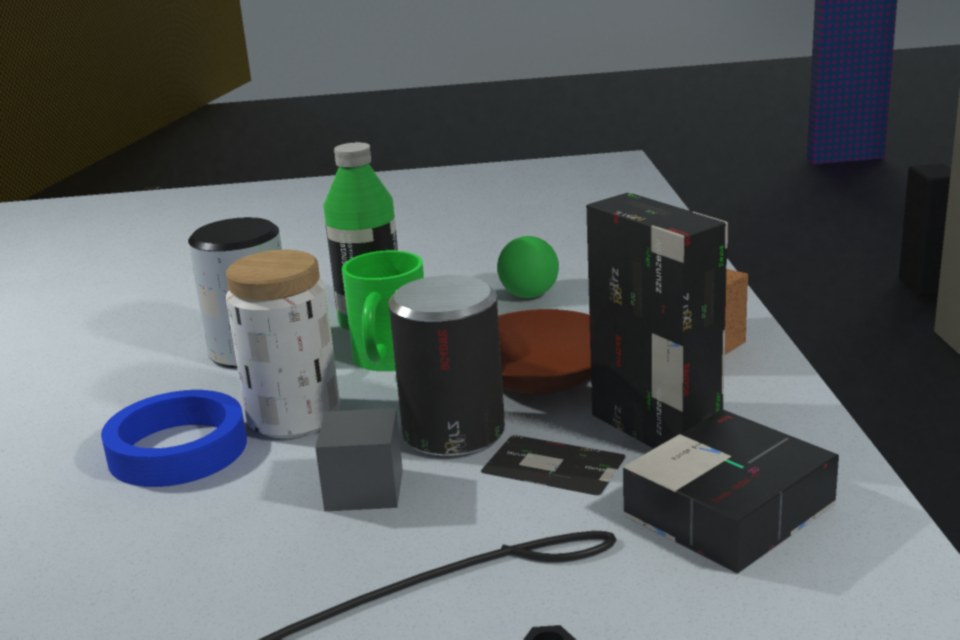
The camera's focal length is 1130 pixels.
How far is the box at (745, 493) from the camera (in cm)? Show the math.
True size ≈ 10.0 cm
Opposite edges: (655, 448), (806, 523)
Apparent size = sqrt((806 - 655)^2 + (523 - 448)^2) = 169 px
Depth = focal length * true size / apparent size = 1130 * 10.0 / 169 = 66.9 cm
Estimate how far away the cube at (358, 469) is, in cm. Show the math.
True size ≈ 6.5 cm
Opposite edges: (356, 410), (361, 509)
Apparent size = sqrt((361 - 356)^2 + (509 - 410)^2) = 99 px
Depth = focal length * true size / apparent size = 1130 * 6.5 / 99 = 74.2 cm
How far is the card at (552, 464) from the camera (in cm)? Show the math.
True size ≈ 8.5 cm
Opposite edges: (494, 454), (613, 475)
Apparent size = sqrt((613 - 494)^2 + (475 - 454)^2) = 121 px
Depth = focal length * true size / apparent size = 1130 * 8.5 / 121 = 79.4 cm
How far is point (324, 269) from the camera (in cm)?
114.1
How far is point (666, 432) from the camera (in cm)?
75.8
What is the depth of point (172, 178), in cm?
403.7
